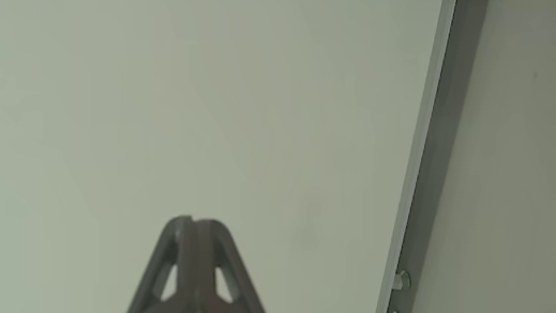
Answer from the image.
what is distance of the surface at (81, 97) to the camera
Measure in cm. about 69.6 centimeters
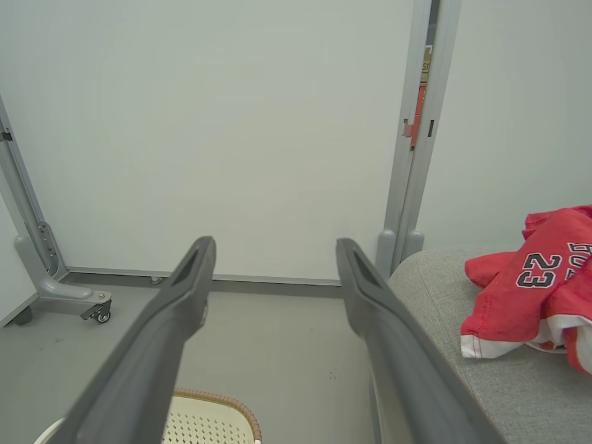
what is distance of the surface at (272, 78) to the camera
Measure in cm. about 63.5 centimeters
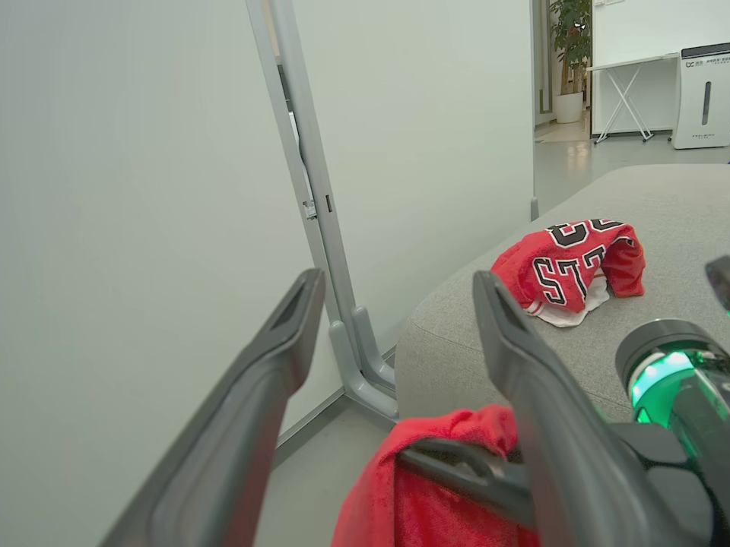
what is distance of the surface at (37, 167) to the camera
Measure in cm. about 44.5 centimeters
